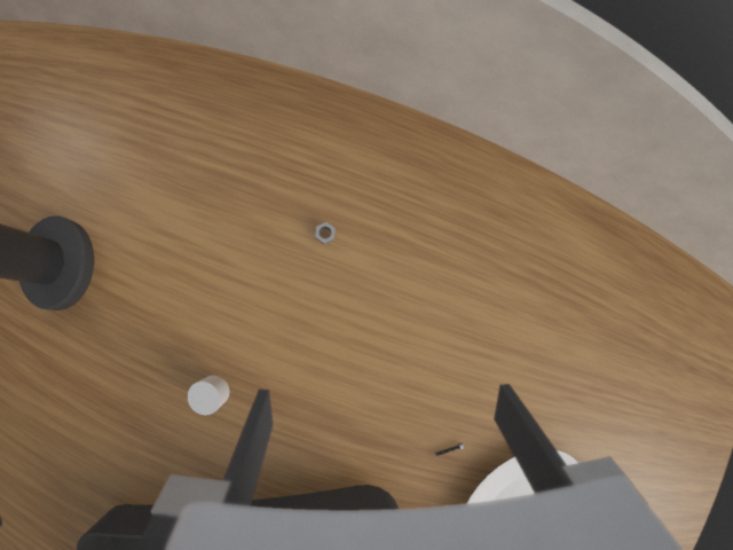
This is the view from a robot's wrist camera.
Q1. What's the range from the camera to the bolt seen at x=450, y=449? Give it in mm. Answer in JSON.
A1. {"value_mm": 333}

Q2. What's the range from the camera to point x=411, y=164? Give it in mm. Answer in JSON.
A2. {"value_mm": 361}

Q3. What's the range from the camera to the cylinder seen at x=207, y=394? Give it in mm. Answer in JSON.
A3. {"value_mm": 283}

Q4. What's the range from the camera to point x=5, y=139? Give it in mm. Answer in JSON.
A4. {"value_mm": 308}

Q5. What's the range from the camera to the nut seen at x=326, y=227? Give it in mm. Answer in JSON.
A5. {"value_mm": 339}

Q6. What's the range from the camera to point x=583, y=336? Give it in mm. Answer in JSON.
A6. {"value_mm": 367}

